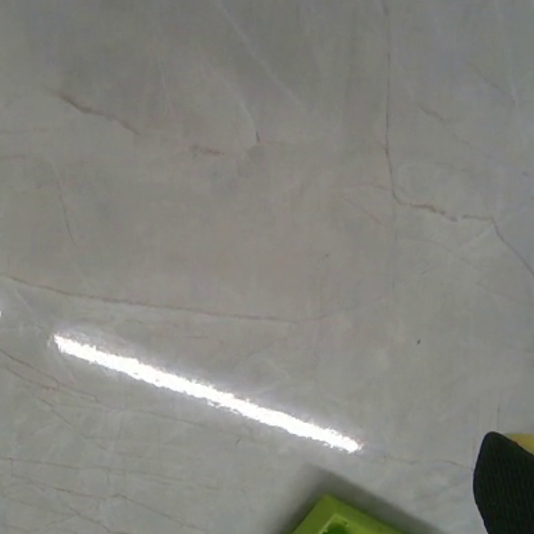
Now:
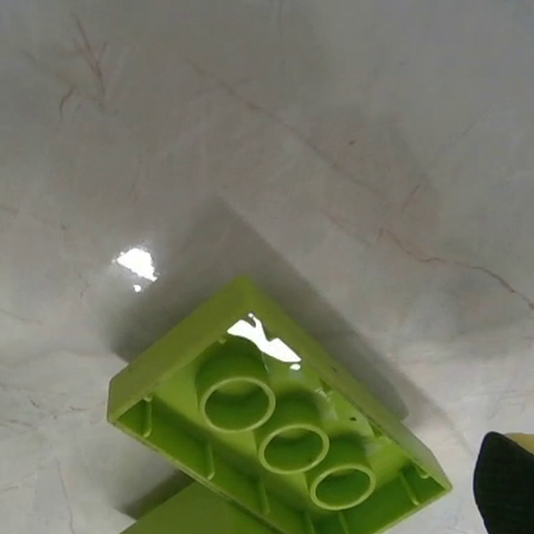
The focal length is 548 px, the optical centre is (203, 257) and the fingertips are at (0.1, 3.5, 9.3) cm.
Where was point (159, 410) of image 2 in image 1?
out of view
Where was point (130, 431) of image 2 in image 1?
out of view
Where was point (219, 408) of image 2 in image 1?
out of view
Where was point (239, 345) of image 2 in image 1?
[333, 527]
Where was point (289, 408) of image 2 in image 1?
out of view
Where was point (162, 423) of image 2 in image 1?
out of view
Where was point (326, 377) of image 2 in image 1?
out of view
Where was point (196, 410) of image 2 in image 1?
out of view
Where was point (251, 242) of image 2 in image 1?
[326, 475]
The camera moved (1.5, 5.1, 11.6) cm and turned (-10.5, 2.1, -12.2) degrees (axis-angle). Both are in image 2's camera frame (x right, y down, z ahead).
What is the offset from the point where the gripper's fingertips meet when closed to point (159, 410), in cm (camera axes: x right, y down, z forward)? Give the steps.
Same point in image 1: out of view, so can't triangulate
Depth: about 9.6 cm
Right of the camera = (x - centre x) * depth / focal length = (159 - 203) * 9.6 / 548 = -0.8 cm
Down from the camera = (y - centre y) * depth / focal length = (410 - 257) * 9.6 / 548 = 2.7 cm
From the fingertips = (right, down, depth) - fingertips = (-0.8, 2.7, 9.6) - (0.1, 3.5, 9.3) = (-0.9, -0.8, 0.3) cm
Between the fingers? maybe
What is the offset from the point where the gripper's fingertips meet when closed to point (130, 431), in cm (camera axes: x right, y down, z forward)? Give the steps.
Same point in image 1: out of view, so can't triangulate
Depth: about 9.1 cm
Right of the camera = (x - centre x) * depth / focal length = (130 - 203) * 9.1 / 548 = -1.2 cm
Down from the camera = (y - centre y) * depth / focal length = (431 - 257) * 9.1 / 548 = 2.9 cm
From the fingertips = (right, down, depth) - fingertips = (-1.2, 2.9, 9.1) - (0.1, 3.5, 9.3) = (-1.3, -0.6, -0.2) cm
Between the fingers? yes
